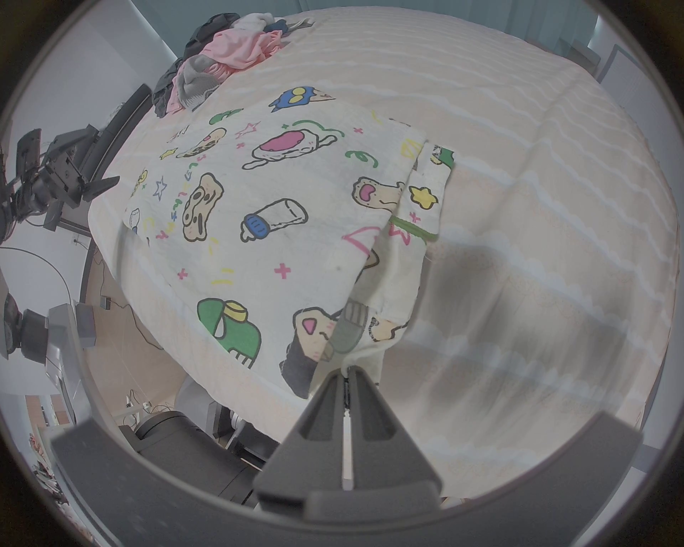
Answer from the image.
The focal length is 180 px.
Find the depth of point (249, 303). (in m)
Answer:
approximately 0.084 meters
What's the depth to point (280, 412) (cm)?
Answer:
approximately 11.9 centimeters
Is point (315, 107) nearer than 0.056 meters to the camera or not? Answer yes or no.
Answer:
no
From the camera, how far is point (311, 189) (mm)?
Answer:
approximately 98 millimeters
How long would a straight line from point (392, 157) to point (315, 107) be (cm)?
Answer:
approximately 7.2 centimeters
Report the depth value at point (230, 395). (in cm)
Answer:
approximately 13.1 centimeters
